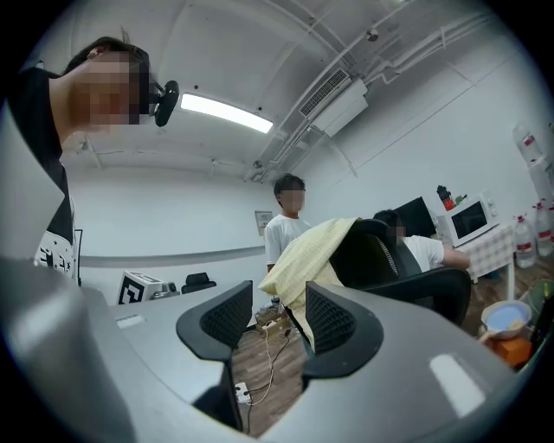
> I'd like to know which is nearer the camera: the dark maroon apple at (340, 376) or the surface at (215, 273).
I'd need a view that shows the dark maroon apple, and this one doesn't.
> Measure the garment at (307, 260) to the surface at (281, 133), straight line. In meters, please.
2.6 m
